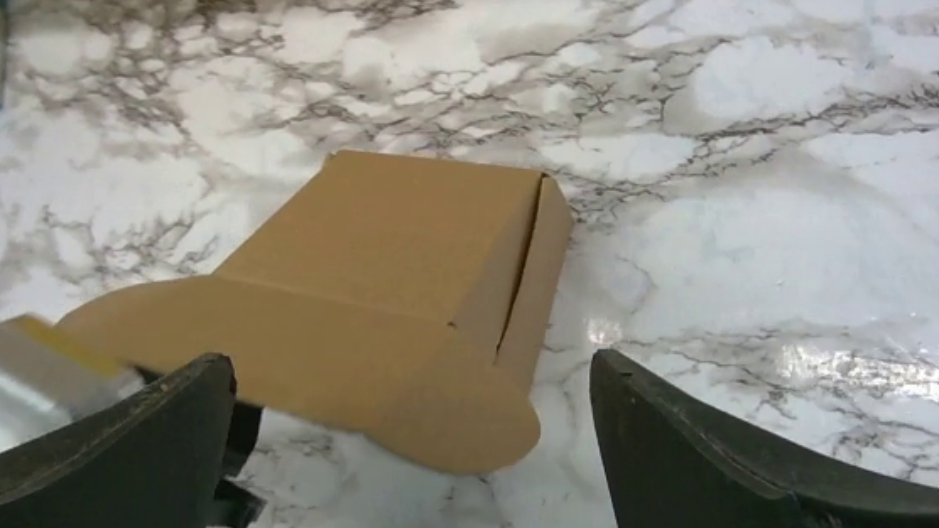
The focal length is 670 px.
The horizontal offset in the image from the tool tip to the box at (x=384, y=309) is 1 cm left.
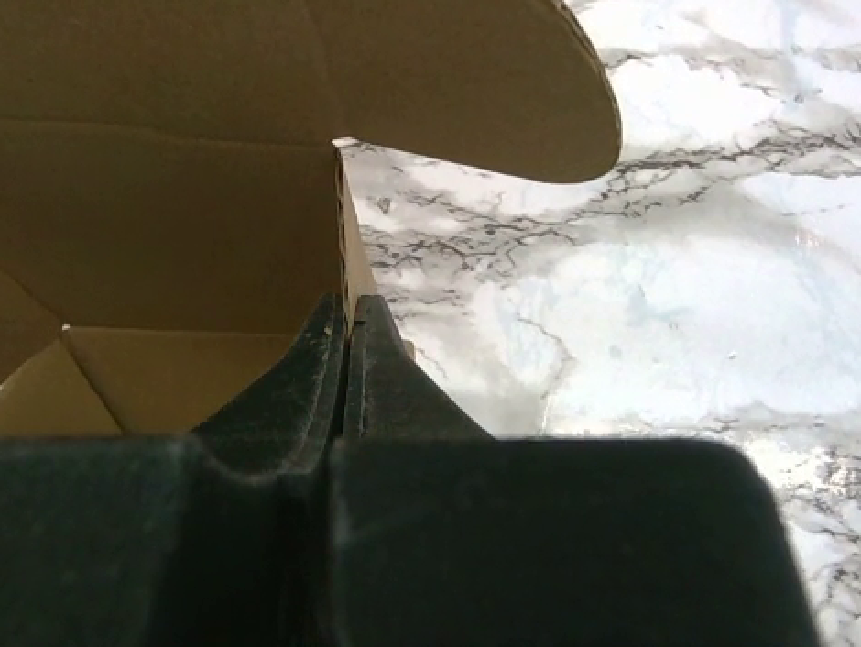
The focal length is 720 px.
The horizontal offset in the image from the tool tip to the box at (x=94, y=28) is 4 cm left.
